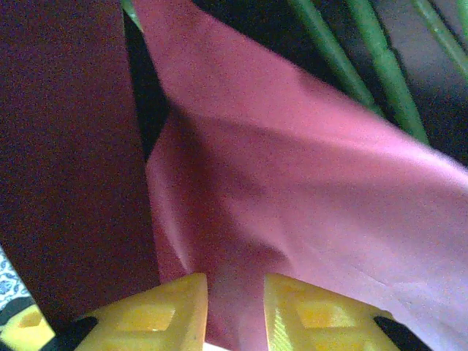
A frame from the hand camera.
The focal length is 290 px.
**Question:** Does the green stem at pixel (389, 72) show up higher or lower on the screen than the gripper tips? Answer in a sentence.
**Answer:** In the frame, the green stem at pixel (389, 72) appears higher than the gripper tips.

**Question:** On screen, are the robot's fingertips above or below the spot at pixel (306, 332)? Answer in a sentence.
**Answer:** In the picture, the robot's fingertips are above the spot at pixel (306, 332).

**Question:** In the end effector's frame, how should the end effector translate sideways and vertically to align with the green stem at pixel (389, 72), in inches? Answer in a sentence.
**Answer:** To line the gripper up with the green stem at pixel (389, 72) in its own frame, it should move 1.8 in right and 2.5 in up.

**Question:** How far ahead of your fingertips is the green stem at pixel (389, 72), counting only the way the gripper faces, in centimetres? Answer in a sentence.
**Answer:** In the gripper's forward direction, the gap from the tips to the green stem at pixel (389, 72) measures 2.1 cm.

